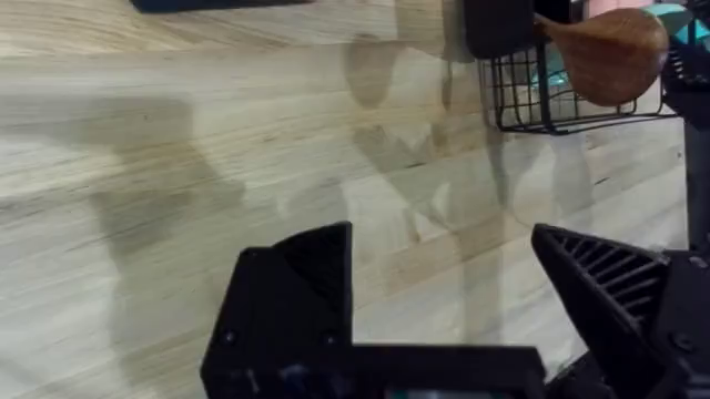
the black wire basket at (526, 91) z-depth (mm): 570
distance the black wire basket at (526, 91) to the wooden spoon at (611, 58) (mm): 289
